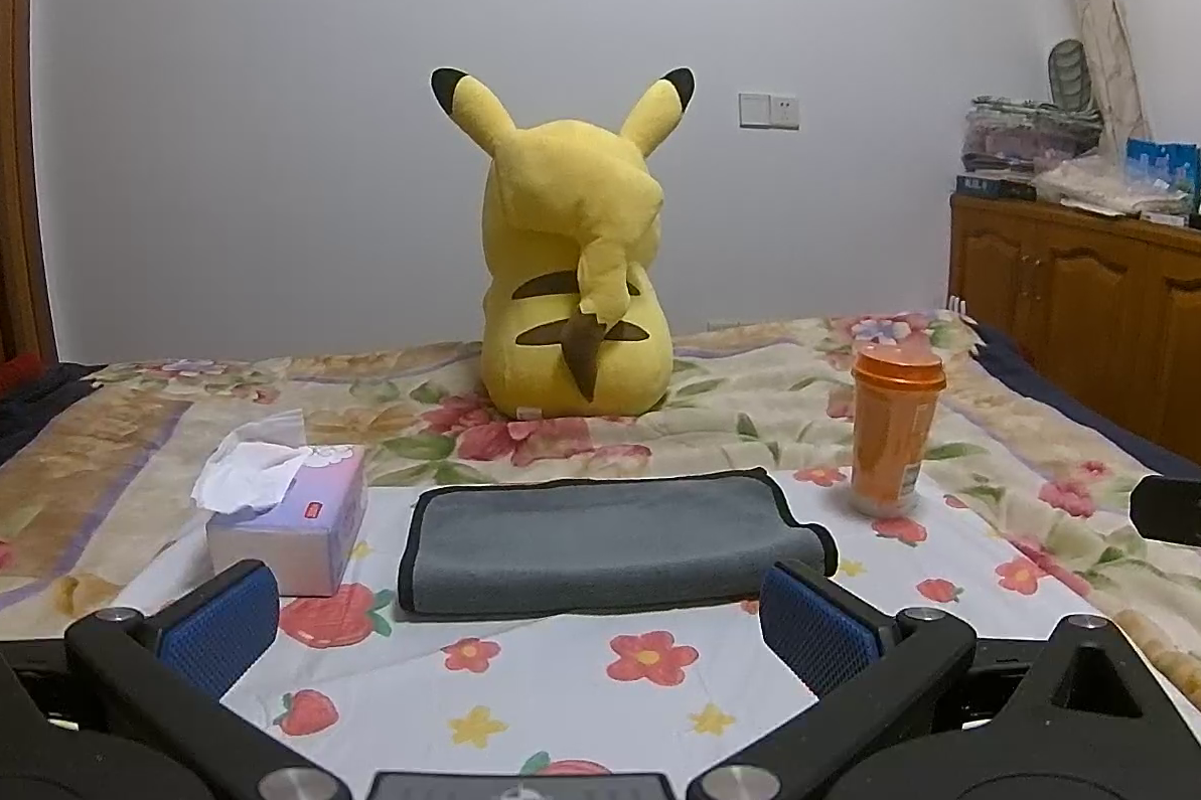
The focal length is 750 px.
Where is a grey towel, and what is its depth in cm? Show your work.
Pixel: (599, 543)
Opposite edges: (401, 557), (830, 533)
Apparent size = √((830 - 401)² + (557 - 533)²) = 430 px
Real size ≈ 29.4 cm
Depth = focal length · real size / apparent size = 750 · 29.4 / 430 = 51.3 cm
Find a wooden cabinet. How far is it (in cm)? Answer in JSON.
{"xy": [1143, 322], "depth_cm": 115.0}
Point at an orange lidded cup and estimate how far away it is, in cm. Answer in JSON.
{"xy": [893, 428], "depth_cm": 54.6}
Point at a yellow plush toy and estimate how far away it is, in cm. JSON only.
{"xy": [574, 262], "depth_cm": 84.3}
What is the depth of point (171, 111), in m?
1.64
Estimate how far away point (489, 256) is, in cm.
93.1
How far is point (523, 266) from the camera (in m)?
0.88
